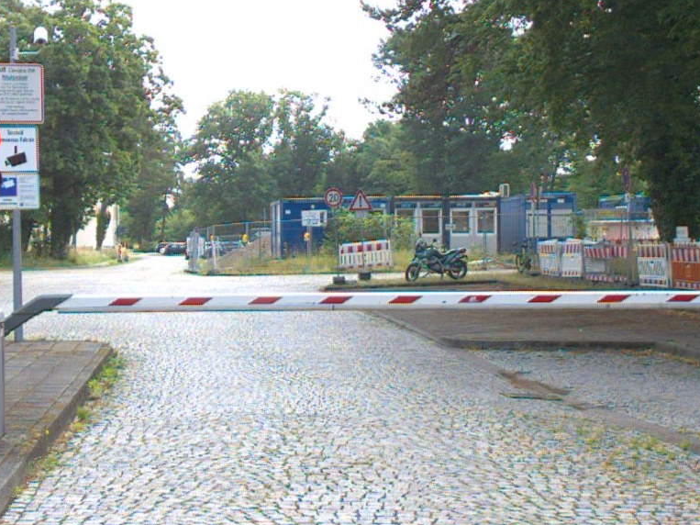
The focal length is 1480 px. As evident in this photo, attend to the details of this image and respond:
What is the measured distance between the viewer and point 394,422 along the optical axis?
40.5ft

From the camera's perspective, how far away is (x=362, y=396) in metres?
14.4

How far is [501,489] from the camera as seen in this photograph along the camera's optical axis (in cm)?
898

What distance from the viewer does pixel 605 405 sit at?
14.7 metres

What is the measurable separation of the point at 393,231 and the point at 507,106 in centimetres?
1330

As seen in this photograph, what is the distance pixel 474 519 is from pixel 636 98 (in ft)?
101

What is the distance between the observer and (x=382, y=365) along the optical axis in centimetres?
1879

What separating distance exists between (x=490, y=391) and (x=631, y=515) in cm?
761

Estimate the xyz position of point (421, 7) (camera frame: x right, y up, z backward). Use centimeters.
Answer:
(267, 913, -5588)

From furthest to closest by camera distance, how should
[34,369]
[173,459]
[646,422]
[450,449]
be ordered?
[34,369] → [646,422] → [450,449] → [173,459]

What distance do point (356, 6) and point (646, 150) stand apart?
13.0m

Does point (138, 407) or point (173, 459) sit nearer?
point (173, 459)

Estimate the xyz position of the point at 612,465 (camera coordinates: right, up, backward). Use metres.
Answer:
(1.73, -1.28, -10.06)

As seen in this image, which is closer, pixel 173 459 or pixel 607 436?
pixel 173 459

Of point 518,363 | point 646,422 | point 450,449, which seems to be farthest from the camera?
point 518,363

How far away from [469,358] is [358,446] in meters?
10.1

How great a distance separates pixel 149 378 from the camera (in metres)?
16.0

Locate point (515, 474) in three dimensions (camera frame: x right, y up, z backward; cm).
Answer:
(104, -128, -953)

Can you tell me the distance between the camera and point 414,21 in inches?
2063

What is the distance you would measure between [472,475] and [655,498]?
1245 millimetres

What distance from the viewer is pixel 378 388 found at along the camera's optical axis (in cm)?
1551

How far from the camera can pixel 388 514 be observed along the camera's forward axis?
8.06 metres

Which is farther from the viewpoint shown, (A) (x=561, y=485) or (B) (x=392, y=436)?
(B) (x=392, y=436)
